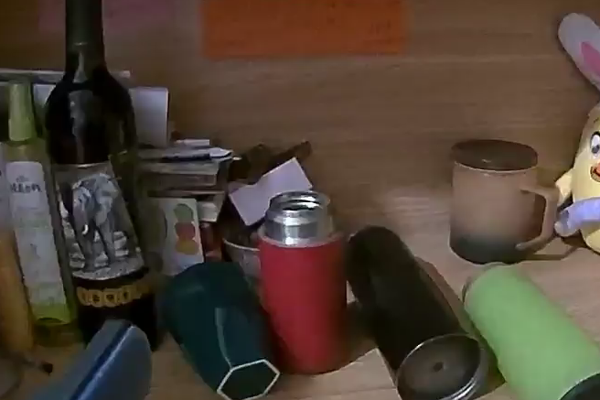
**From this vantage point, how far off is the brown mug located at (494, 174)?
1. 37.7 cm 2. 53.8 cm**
2

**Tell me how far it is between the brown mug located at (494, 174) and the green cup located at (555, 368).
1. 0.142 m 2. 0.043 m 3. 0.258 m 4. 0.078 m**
3

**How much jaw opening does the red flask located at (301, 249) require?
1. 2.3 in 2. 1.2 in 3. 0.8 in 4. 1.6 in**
1

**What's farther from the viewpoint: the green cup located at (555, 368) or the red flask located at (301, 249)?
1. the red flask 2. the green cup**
1

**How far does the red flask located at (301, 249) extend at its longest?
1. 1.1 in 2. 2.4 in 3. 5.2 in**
3

